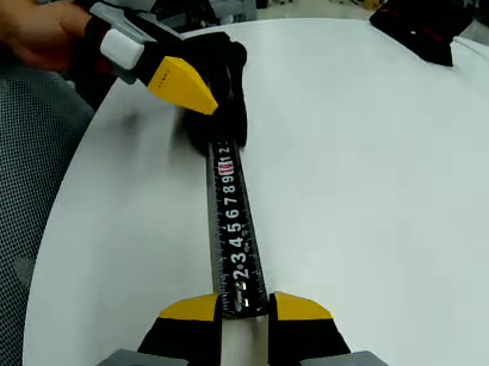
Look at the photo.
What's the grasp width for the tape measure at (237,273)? approx. 2.3 centimeters
